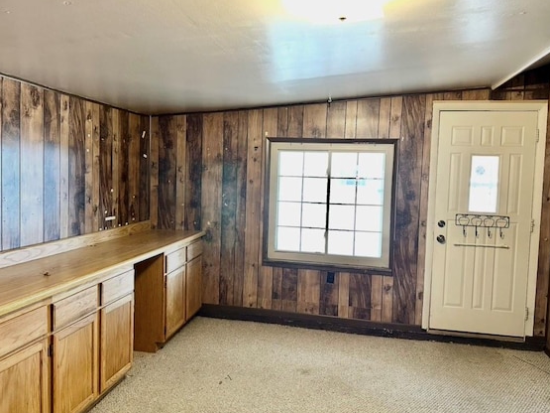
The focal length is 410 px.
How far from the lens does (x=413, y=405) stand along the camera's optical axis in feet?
8.91

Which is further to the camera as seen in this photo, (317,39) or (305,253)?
(305,253)

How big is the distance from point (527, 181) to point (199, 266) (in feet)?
10.3

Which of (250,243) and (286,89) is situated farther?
(250,243)

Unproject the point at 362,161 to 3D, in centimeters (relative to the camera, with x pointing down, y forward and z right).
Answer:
(-44, 397, 84)

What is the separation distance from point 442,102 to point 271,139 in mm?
1615

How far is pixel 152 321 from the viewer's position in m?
3.34

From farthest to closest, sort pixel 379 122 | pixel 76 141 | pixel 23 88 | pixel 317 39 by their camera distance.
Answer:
1. pixel 379 122
2. pixel 76 141
3. pixel 23 88
4. pixel 317 39

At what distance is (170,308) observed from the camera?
3454 mm

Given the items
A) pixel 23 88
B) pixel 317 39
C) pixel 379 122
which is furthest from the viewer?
pixel 379 122

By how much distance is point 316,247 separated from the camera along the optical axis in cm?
411

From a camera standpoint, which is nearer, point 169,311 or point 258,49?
point 258,49

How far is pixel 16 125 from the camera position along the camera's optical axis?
251 cm

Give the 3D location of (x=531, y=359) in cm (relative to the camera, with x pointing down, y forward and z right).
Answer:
(128, 350, 215)

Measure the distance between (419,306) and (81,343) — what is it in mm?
2949

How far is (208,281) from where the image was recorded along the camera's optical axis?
4.27 meters

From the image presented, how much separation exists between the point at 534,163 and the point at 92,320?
372cm

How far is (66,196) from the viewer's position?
9.92 ft

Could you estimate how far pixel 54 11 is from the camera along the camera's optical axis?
4.92 ft

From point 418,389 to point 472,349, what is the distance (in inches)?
41.5

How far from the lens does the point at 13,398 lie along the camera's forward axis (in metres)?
1.83

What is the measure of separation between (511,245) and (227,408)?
2.82 meters

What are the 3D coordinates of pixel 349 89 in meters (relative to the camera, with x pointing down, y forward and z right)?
(-0.99, 3.48, 0.63)
